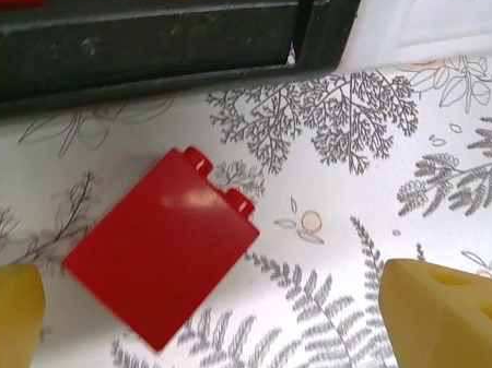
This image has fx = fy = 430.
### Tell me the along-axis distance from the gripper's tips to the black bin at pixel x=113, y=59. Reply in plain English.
2.7cm ahead.

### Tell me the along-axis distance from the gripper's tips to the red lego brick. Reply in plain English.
1.0cm ahead.

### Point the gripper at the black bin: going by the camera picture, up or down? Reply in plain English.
Up.

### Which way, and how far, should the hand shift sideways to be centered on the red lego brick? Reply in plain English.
1.2cm to the left or so.

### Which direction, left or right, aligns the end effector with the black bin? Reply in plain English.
Pretty sure it's left.

